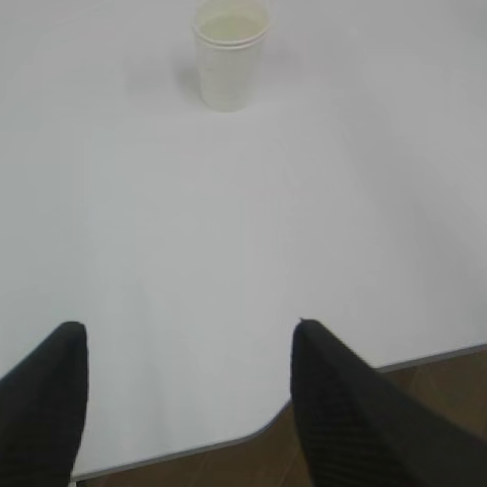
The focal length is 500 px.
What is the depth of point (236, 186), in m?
0.430
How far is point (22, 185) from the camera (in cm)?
43.7
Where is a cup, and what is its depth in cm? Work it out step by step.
Pixel: (231, 27)
Endpoints: (197, 55), (259, 55)
Size in pixels = 259 - 197 = 62 px
Physical size ~ 5.5 cm
Distance from the camera = focal length * physical size / size in pixels = 500 * 5.5 / 62 = 44.4 cm
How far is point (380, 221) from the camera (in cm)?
40.5
